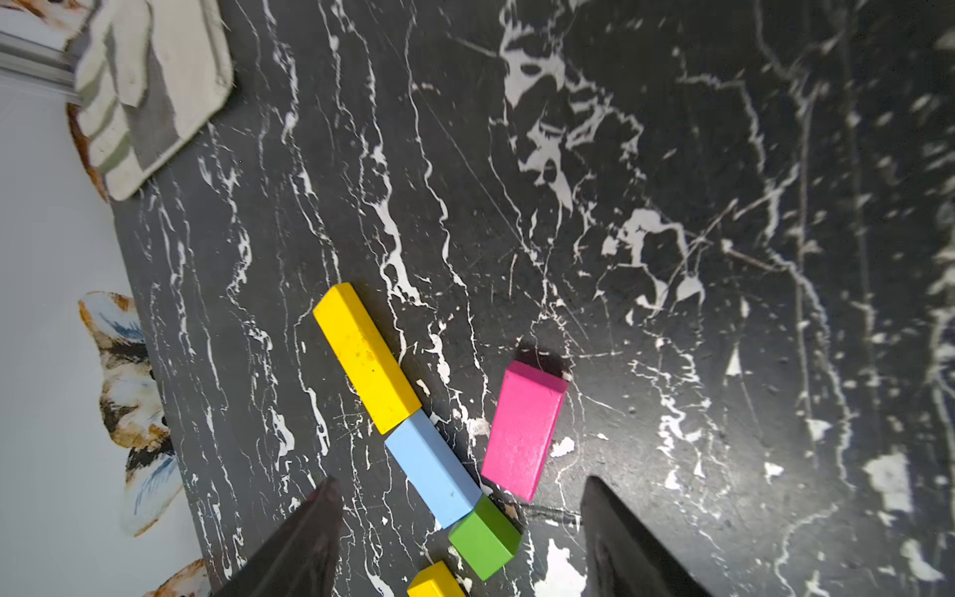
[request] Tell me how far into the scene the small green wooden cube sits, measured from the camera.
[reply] approximately 0.182 meters
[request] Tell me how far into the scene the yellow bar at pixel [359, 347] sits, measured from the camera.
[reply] approximately 0.203 meters
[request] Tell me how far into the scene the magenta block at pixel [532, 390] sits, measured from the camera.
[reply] approximately 0.153 meters
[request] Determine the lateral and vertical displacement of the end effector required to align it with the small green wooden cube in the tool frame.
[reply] right: 0.011 meters and down: 0.100 meters
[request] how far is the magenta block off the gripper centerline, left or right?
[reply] right: 0.030 meters
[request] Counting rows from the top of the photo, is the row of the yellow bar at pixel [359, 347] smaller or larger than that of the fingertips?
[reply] smaller
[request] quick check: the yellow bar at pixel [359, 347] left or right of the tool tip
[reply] left
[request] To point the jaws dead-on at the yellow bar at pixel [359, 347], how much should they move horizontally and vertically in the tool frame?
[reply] left: 0.065 meters and down: 0.026 meters
